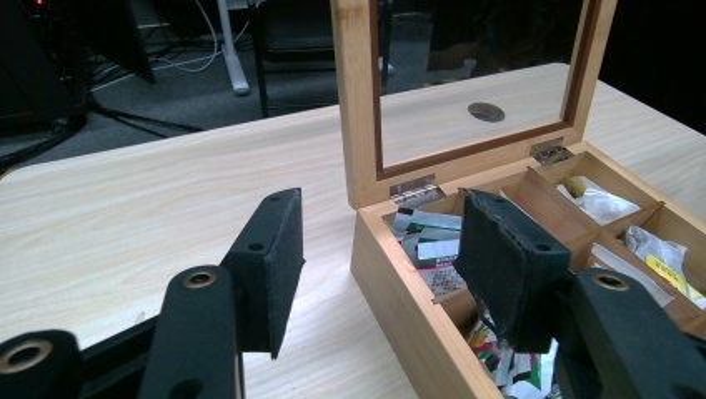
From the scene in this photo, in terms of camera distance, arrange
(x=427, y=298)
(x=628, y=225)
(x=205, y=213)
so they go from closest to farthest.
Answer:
1. (x=427, y=298)
2. (x=628, y=225)
3. (x=205, y=213)

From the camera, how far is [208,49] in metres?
1.960

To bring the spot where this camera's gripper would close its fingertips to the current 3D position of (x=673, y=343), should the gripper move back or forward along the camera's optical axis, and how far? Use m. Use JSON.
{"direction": "back", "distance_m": 0.060}

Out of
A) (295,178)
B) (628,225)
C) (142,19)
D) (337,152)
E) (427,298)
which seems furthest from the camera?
(142,19)

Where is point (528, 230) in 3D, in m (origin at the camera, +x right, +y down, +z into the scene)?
(0.040, 0.007, 0.082)

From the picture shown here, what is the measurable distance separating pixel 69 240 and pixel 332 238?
8.69 inches

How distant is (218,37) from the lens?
1.980m

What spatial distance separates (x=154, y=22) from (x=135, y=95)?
23.31 inches

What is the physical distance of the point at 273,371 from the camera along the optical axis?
23.9cm

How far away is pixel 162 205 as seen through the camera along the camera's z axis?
33.5 centimetres

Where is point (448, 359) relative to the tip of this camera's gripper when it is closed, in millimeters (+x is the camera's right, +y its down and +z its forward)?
(39, 74, 69)

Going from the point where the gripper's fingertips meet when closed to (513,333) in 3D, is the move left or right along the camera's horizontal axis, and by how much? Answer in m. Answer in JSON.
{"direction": "right", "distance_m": 0.026}

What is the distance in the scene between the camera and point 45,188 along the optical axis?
34.0cm

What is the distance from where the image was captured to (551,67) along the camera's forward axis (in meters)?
0.281

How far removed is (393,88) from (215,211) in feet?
0.660

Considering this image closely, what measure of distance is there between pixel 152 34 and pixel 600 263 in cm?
233.0

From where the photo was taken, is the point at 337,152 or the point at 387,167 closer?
the point at 387,167

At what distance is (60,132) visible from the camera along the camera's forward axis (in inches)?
53.20

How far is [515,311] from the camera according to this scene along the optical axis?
0.078 m

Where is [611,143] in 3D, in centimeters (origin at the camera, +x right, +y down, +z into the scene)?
(32.5, -7.0, 45.0)

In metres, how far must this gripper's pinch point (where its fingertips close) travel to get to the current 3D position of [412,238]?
0.124

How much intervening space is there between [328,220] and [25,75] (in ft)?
4.726

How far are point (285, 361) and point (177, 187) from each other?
0.206m

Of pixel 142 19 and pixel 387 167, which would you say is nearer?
pixel 387 167

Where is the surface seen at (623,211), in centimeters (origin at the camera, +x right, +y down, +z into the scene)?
(20.2, 0.9, 26.7)

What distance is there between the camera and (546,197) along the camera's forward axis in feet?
0.917

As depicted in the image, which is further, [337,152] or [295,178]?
[337,152]
